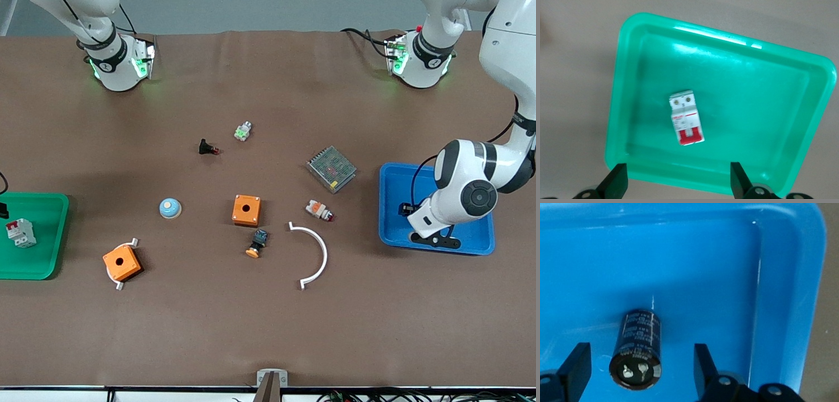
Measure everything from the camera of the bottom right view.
The physical width of the capacitor at [638, 351] comes out to 2.6 cm.
The physical length of the capacitor at [638, 351] comes to roughly 5.3 cm.
Looking through the camera, the blue tray at [788, 277] is about 15.0 cm away.
